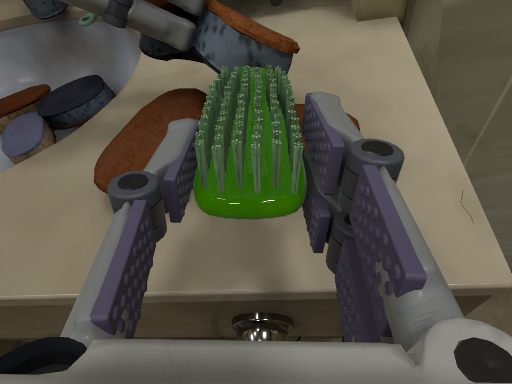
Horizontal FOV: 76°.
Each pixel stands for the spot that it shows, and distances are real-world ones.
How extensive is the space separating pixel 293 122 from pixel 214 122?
39 millimetres

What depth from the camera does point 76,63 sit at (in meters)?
0.599

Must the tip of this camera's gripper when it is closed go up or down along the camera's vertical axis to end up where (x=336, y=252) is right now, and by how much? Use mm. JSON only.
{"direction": "down", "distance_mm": 33}

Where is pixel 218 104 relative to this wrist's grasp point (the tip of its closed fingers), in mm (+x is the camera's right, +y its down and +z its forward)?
(-16, -29, 27)

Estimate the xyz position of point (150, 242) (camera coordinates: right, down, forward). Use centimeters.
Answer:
(-3.0, 1.4, 9.3)

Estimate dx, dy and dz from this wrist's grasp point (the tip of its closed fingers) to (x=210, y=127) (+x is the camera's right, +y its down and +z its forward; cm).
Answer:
(-1.6, -1.3, 0.0)

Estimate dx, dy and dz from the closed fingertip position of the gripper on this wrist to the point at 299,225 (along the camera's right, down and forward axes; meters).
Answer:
(0.033, 0.037, 0.105)

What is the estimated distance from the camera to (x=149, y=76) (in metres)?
0.379

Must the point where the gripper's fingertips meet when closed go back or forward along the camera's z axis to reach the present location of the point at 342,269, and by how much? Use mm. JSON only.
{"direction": "back", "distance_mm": 31}

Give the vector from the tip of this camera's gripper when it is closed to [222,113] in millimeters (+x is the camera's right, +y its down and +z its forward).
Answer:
(-11, -17, -7)

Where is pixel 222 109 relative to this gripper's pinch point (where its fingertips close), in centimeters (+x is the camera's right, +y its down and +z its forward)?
(-1.1, -2.0, 0.0)

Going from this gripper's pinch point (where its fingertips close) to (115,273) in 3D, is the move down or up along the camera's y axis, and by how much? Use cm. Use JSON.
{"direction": "down", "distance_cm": 3.0}

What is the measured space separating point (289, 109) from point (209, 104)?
0.105 ft

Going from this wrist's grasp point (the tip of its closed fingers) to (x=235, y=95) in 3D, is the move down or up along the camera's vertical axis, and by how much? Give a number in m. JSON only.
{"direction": "up", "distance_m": 0.034}

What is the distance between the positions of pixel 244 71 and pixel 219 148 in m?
0.073

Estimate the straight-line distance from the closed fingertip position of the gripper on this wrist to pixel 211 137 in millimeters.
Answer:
19

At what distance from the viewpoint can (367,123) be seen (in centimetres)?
28.3

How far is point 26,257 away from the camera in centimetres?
25.6

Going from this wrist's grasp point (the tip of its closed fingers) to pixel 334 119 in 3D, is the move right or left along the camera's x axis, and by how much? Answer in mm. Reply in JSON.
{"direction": "right", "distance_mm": 28}

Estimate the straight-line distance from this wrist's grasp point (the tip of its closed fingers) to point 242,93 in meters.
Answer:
0.032
